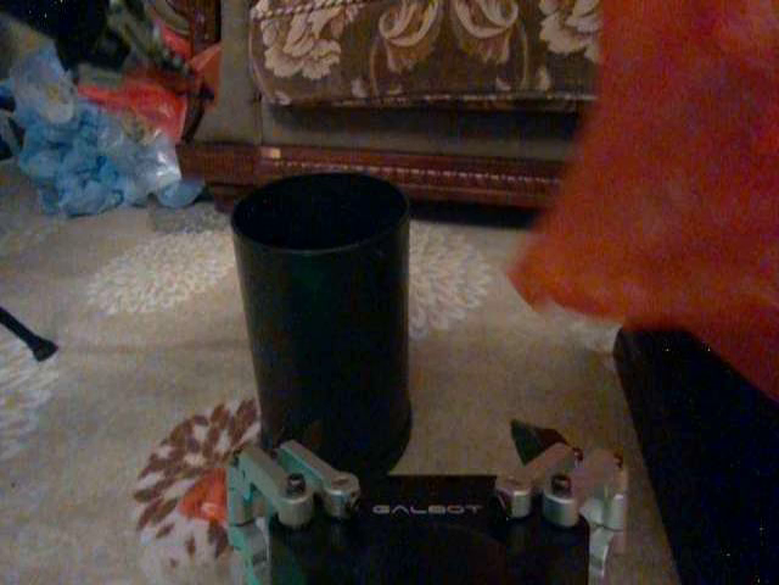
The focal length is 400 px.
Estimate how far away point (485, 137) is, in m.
0.94
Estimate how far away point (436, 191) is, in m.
1.01
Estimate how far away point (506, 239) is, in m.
1.03
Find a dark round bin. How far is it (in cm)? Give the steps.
Position in the image: (338, 384)
Endpoints: (247, 326), (407, 324)
Size in the image = sqrt((407 - 247)**2 + (326 - 324)**2) = 160 px
Physical size ~ 19.1 cm
Depth = focal length * physical size / size in the image = 400 * 19.1 / 160 = 47.8 cm
